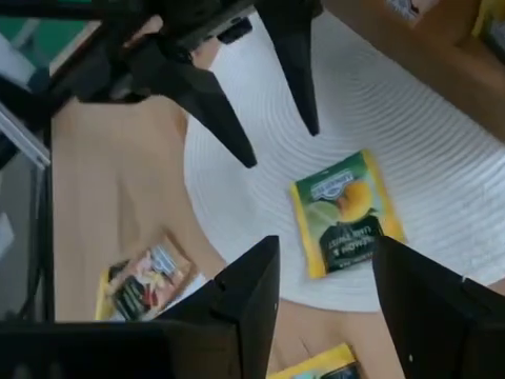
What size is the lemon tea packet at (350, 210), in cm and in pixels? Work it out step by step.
Actual size ~ 6.5 cm
Edges: (300, 230), (387, 196)
Size in pixels = sqrt((387 - 300)**2 + (230 - 196)**2) = 93 px
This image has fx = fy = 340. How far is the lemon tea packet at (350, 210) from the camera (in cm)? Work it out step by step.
Depth = focal length * actual size / size in pixels = 340 * 6.5 / 93 = 23.8 cm
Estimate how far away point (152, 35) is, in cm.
18.7
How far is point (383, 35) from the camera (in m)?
0.249
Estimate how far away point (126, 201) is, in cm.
36.7
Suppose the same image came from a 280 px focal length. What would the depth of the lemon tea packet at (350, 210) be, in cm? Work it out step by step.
Depth = focal length * actual size / size in pixels = 280 * 6.5 / 93 = 19.6 cm
